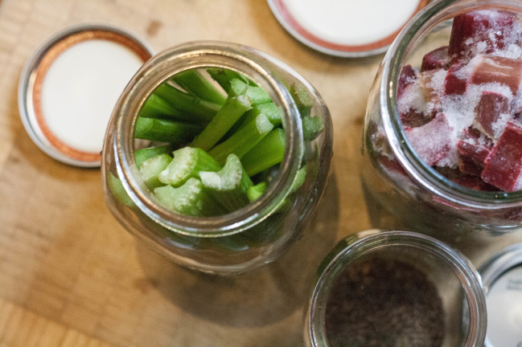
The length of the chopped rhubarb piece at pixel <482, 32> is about 0.031 m.
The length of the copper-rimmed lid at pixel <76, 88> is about 0.077 m.
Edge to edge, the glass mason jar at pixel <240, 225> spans 0.097 m.
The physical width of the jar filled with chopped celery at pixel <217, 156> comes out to 0.100 m.
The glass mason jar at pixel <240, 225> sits 0.323 m from the camera.
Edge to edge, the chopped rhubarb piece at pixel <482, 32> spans 0.019 m.
